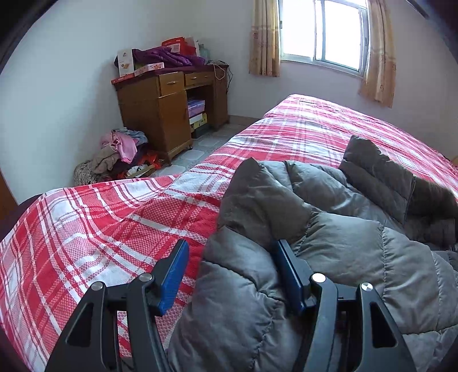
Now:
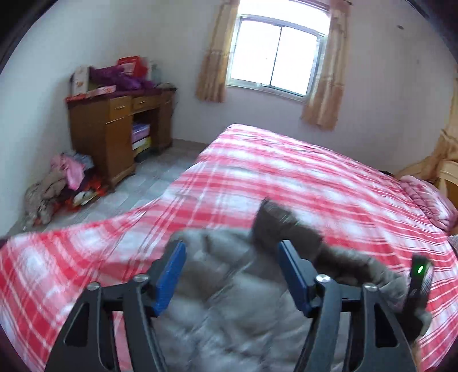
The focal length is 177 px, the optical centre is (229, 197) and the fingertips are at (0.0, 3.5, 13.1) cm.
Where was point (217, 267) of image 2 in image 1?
[302, 202]
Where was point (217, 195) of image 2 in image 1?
[294, 141]
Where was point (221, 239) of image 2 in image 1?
[310, 169]
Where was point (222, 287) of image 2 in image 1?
[308, 227]
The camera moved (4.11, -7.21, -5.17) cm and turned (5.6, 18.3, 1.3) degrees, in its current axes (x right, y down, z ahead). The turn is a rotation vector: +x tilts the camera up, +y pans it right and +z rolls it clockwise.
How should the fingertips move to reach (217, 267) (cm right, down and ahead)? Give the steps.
In image 1: (302, 202)
Lens distortion: too large to triangulate
Depth by eye ≈ 22.1 cm
Right of the camera ≈ -1.6 cm
Down from the camera ≈ 9.3 cm
From the fingertips = (right, down, depth) - fingertips = (-1.6, 9.3, 22.1) - (0.0, 3.5, 13.1) = (-1.6, 5.8, 9.0) cm
Is that point where the fingertips would close? no
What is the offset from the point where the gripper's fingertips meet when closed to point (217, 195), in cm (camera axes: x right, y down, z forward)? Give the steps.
In image 1: (294, 141)
Lens distortion: too large to triangulate
Depth by eye ≈ 39.1 cm
Right of the camera ≈ -2.5 cm
Down from the camera ≈ -0.3 cm
From the fingertips = (right, down, depth) - fingertips = (-2.5, -0.3, 39.1) - (0.0, 3.5, 13.1) = (-2.5, -3.8, 26.0) cm
Is that point where the fingertips would close? no
